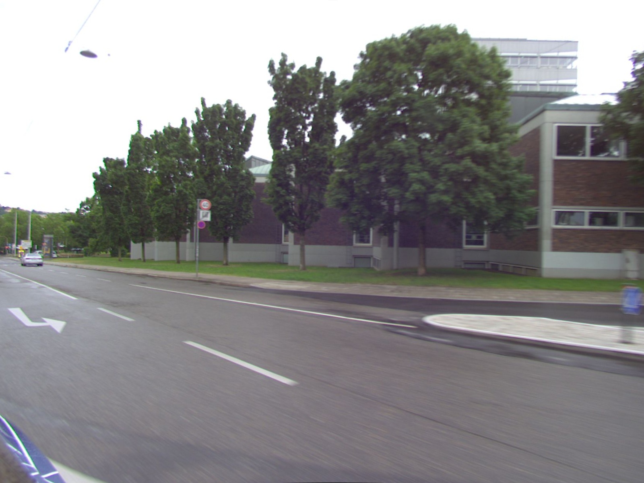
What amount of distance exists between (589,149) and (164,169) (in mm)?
35197

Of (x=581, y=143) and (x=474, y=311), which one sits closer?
(x=474, y=311)

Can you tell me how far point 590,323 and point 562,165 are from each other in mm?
13023

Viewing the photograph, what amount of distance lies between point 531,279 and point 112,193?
5506 cm

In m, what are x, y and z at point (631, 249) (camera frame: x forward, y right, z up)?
(18.57, 14.69, -0.38)

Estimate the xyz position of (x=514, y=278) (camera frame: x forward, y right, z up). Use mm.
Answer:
(18274, 8919, -1683)

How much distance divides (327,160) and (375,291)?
1158cm

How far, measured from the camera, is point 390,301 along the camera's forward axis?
42.7 ft

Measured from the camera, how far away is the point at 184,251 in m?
56.1

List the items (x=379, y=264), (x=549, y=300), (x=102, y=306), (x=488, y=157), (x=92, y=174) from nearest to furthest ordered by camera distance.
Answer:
(x=102, y=306)
(x=549, y=300)
(x=488, y=157)
(x=379, y=264)
(x=92, y=174)

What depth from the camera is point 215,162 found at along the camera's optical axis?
33.1 m

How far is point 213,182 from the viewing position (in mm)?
34437

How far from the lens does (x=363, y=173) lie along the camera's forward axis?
18974mm

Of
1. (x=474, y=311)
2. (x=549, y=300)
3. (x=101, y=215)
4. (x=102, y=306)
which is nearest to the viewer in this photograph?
(x=474, y=311)

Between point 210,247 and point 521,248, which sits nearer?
point 521,248

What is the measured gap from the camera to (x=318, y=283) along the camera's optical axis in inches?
757

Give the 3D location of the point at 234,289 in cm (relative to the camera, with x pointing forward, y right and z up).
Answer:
(1895, -406, -217)

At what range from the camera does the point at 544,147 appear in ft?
62.7

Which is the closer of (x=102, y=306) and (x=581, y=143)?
(x=102, y=306)

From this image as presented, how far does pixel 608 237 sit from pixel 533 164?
4845 millimetres

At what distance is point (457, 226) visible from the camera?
2160 cm

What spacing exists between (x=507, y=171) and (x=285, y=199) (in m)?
13.1

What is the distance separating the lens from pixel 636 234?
18822 millimetres
